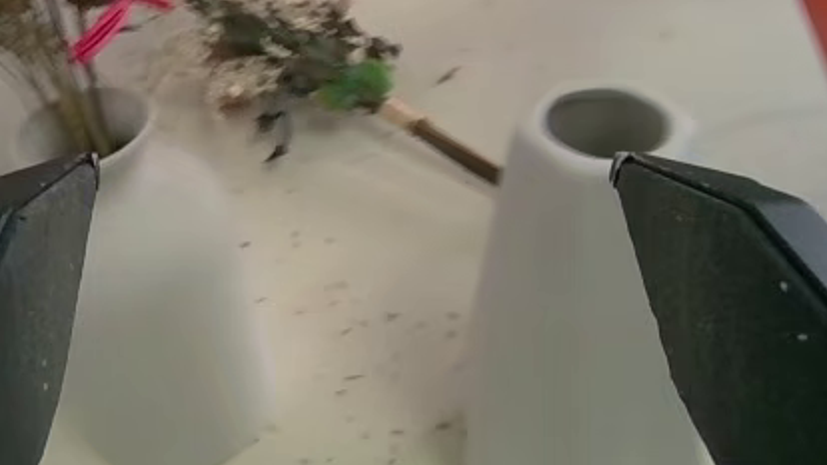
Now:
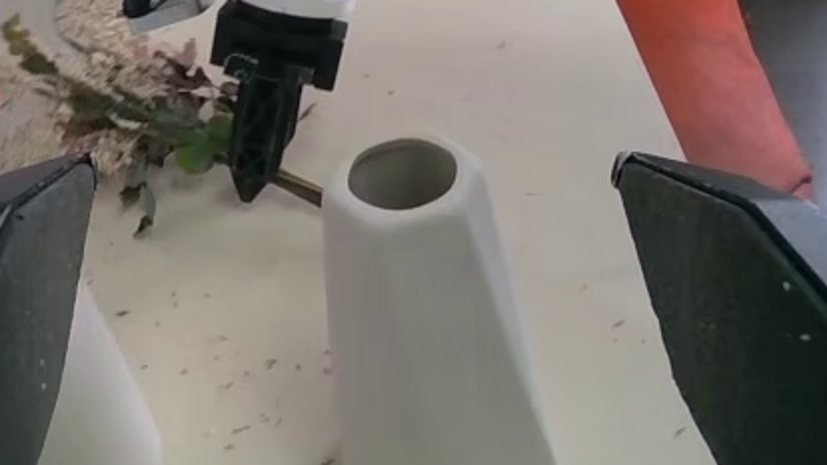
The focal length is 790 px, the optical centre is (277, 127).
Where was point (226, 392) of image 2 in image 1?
[343, 337]
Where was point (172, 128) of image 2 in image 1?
[320, 65]
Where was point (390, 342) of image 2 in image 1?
[561, 303]
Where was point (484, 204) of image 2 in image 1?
hidden
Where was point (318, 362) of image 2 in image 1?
[442, 324]
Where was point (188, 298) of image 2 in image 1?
[311, 240]
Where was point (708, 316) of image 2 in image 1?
on the gripper
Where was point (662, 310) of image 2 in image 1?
on the gripper
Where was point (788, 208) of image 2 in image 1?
on the gripper
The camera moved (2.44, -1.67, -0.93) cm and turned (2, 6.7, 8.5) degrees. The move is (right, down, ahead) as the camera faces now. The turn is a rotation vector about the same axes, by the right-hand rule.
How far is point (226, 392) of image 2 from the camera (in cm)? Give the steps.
Match in image 1: (343, 337)
Lens distortion: small
Without the rotation = (343, 337) rotated by (-2, -6.7, -8.5) degrees = (283, 360)
Shift in x = 283 - 226 = 57 px
Pixels from centre = 283 - 277 = 6 px
Depth = (focal length · move right - pixels from centre · move ahead) / shift = (790 · 2.44 - 6 · (-0.93)) / 57 = (1927.6 - (-5.58)) / 57 = 1933.18 / 57 = 33.9 cm
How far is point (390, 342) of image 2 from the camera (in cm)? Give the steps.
Match in image 1: (561, 303)
Lens distortion: small
Without the rotation = (561, 303) rotated by (-2, -6.7, -8.5) degrees = (486, 289)
Shift in x = 486 - 390 = 96 px
Pixels from centre = 486 - 277 = 209 px
Depth = (focal length · move right - pixels from centre · move ahead) / shift = (790 · 2.44 - 209 · (-0.93)) / 96 = (1927.6 - (-194.37)) / 96 = 2121.97 / 96 = 22.1 cm
